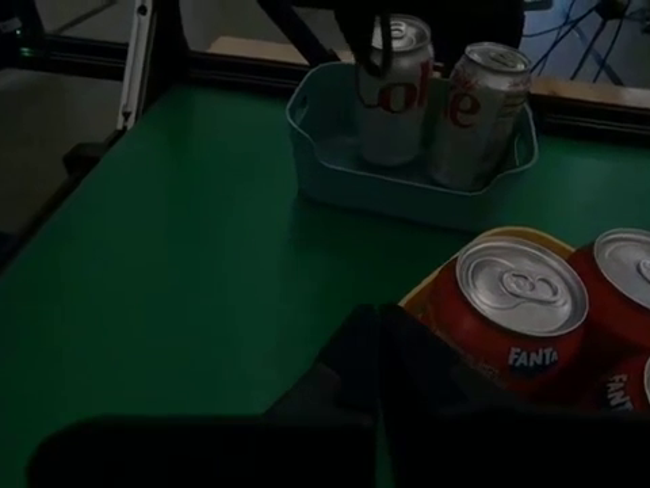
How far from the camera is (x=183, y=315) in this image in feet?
1.01

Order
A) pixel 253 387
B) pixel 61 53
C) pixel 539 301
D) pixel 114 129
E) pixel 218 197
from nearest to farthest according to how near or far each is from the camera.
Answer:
pixel 539 301 < pixel 253 387 < pixel 218 197 < pixel 114 129 < pixel 61 53

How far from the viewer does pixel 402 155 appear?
0.41 metres

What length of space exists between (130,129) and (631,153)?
57.0 centimetres

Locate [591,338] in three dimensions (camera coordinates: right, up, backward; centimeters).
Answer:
(11.3, -4.0, -18.6)

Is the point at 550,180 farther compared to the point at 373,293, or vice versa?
the point at 550,180

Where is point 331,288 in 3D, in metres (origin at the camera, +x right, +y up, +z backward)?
(0.005, -0.033, -0.335)

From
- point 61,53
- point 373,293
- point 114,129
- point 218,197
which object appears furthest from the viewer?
point 61,53

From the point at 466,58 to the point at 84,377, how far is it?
36.6 centimetres

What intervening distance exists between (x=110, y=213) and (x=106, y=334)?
128mm

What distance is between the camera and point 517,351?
0.17 metres

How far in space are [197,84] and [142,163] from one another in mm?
179

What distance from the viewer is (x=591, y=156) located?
0.50 metres

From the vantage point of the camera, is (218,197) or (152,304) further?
(218,197)

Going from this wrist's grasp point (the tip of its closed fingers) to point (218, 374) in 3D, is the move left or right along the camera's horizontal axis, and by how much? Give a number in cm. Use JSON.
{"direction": "left", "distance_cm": 7.7}

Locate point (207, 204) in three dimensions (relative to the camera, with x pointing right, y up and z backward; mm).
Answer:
(-105, 36, -396)

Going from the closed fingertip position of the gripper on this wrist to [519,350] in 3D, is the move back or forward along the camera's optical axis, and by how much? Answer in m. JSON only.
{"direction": "forward", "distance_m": 0.058}

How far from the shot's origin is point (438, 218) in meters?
0.38

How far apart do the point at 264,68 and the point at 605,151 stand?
43.0cm

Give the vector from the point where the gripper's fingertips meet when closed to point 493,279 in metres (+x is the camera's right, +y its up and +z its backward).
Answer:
(0.059, 0.004, -0.072)

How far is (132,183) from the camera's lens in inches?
16.10

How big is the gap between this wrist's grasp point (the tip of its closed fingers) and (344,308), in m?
0.21

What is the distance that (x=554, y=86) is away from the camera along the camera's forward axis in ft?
2.06

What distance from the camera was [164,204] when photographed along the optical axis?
0.39m

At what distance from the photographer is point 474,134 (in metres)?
0.38

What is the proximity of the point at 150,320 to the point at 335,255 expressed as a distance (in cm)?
14.7

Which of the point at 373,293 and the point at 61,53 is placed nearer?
the point at 373,293
